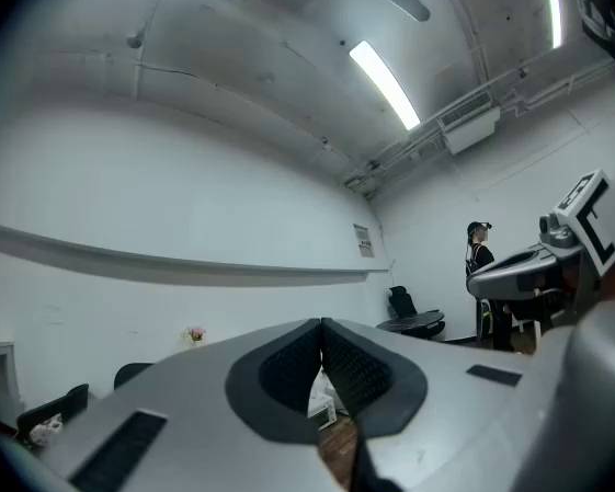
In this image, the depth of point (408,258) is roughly 2621 mm.
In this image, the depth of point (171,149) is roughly 1112 mm.
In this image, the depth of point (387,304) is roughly 2501 mm.
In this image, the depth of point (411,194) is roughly 2676 mm.
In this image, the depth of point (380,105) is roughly 1610 mm.
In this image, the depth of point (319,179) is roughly 2419 mm.
